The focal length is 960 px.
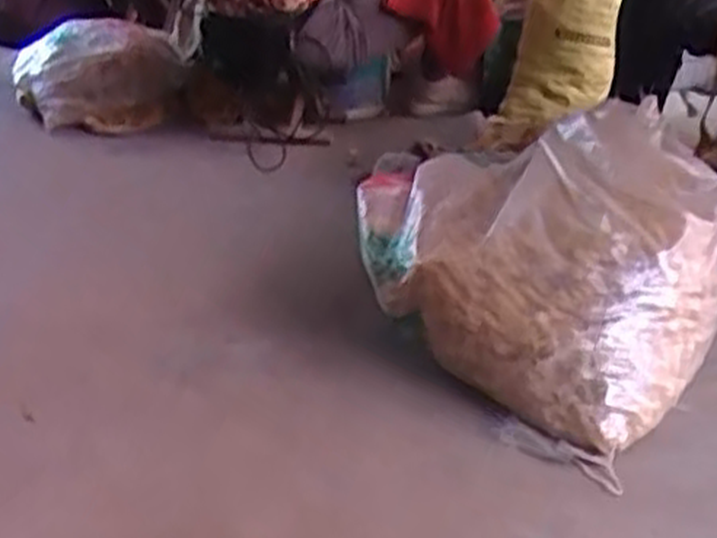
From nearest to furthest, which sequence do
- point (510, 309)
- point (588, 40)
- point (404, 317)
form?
1. point (510, 309)
2. point (404, 317)
3. point (588, 40)

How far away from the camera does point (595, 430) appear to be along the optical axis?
3.462 feet

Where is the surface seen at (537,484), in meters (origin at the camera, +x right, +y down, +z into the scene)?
(0.188, 0.227, 1.015)

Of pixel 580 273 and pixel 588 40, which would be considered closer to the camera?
pixel 580 273

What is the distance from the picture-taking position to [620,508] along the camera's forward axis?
990 millimetres

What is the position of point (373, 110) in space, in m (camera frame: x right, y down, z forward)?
(0.043, -0.450, 2.721)

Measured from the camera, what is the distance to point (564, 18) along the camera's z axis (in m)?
2.556

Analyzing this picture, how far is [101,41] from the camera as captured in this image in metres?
2.751

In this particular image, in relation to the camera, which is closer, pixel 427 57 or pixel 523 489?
pixel 523 489

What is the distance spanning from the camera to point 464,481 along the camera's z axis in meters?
1.040

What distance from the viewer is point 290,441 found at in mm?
1114

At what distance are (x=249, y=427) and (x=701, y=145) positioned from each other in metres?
1.215

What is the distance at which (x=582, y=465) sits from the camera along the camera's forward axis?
1042 mm

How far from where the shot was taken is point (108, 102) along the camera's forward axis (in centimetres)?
252.0

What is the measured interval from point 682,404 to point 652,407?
0.092 m

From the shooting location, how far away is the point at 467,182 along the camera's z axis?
4.480ft

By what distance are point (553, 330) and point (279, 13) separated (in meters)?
1.273

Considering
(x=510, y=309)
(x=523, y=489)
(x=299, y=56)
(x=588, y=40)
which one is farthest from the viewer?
(x=588, y=40)

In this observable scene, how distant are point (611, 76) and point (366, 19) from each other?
0.653 m

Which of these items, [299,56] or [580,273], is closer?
[580,273]

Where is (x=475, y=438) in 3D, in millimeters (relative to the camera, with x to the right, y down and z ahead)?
(136, 196, 1122)

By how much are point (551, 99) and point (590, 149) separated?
52.51 inches

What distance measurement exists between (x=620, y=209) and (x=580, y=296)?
159mm
